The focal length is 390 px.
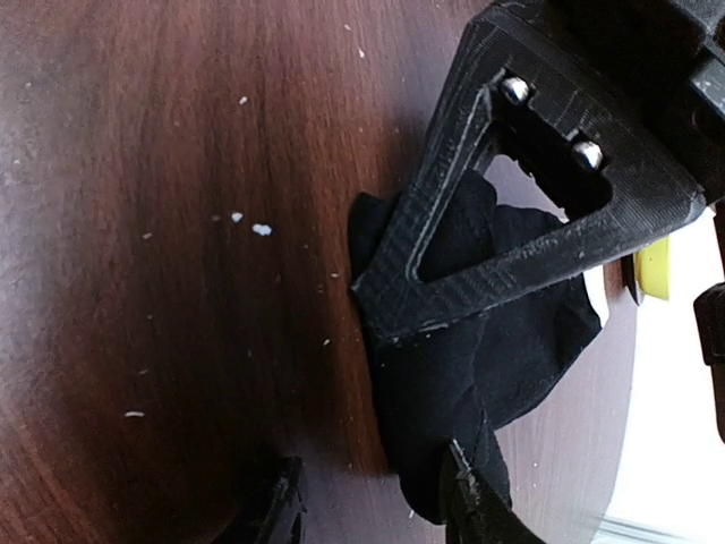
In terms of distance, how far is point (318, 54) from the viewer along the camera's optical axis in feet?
0.32

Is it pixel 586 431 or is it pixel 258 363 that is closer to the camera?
pixel 258 363

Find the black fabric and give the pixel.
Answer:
[476,351]

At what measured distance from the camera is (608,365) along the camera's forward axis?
35.3 centimetres

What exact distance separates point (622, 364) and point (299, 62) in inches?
20.29

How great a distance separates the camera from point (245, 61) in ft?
0.27

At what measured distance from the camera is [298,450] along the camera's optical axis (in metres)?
0.10

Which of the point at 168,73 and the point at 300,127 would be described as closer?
the point at 168,73

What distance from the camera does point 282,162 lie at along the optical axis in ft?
0.30

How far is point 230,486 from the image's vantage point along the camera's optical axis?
0.08m

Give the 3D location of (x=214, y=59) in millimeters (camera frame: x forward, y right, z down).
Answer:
(77, -37, -50)

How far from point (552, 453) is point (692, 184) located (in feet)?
0.82

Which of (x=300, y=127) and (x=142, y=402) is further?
(x=300, y=127)

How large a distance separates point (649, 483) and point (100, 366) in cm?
83.6

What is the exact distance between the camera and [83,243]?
0.200 ft

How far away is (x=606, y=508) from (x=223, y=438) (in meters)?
0.79

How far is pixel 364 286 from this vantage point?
98 mm

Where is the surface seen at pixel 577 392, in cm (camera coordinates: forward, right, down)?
(26.9, 16.9, 10.0)
